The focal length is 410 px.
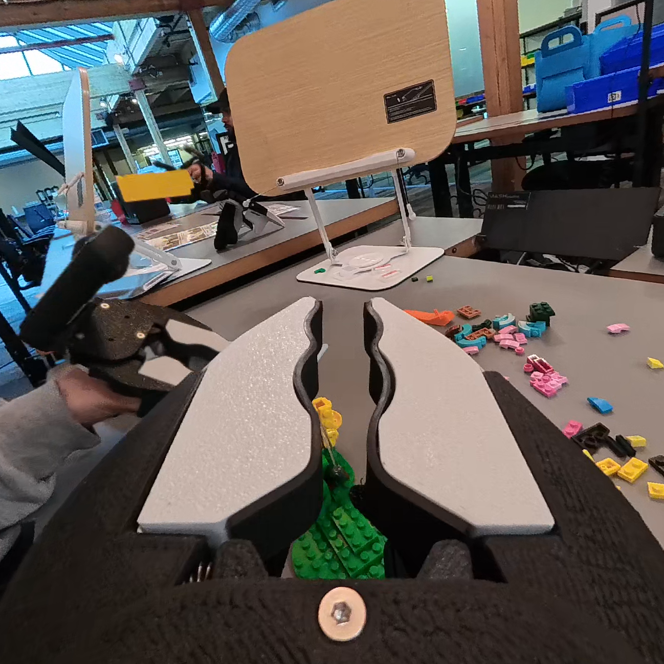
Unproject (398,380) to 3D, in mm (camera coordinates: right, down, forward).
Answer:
(15, 11, 92)

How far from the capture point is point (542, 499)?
0.217 ft

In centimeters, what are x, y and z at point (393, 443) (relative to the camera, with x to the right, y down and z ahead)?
(1.1, 2.1, 7.7)

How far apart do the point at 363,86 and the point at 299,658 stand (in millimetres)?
658

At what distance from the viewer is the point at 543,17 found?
12.526ft

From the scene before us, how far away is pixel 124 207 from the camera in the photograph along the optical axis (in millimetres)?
1968

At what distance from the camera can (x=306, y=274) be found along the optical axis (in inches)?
28.69

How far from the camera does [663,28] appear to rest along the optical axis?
1540 mm

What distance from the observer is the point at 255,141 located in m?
0.657

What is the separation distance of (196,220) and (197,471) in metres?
1.619

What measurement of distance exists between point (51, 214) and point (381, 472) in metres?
5.876

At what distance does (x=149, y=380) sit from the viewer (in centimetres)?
32.6

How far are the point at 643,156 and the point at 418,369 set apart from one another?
178.3 cm

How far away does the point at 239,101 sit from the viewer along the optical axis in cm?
65.2

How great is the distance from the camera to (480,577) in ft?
0.204

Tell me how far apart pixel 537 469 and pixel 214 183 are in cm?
152.1

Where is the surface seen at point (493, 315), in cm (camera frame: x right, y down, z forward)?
(17.5, -1.7, 44.1)

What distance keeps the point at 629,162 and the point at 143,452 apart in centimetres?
217.0
